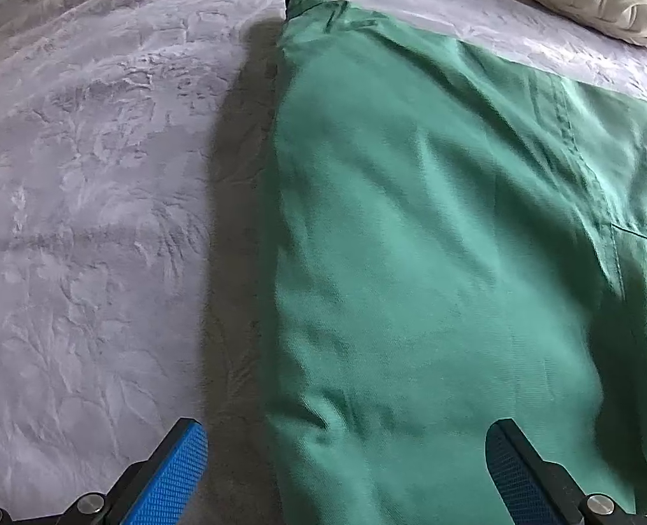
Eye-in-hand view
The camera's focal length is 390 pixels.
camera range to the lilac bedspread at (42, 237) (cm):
25.8
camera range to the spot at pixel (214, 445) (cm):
20.9
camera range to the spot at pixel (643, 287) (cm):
17.5
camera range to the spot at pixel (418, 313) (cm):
17.8
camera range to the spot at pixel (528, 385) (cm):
17.9
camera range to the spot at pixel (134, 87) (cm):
30.5
